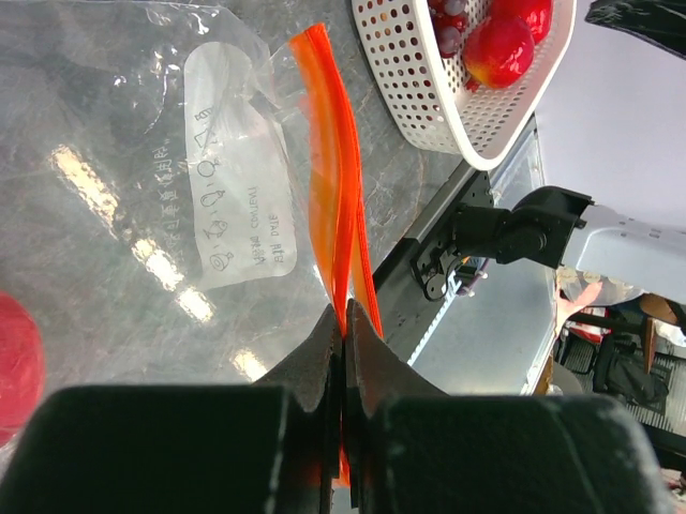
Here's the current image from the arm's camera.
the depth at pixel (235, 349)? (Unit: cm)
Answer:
32.0 cm
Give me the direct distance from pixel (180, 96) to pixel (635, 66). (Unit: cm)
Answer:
61.0 cm
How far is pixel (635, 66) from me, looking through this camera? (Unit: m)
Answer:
0.572 m
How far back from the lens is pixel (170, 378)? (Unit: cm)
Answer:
28.4 cm
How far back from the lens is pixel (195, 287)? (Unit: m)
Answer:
0.289 m
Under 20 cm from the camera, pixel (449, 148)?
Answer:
no
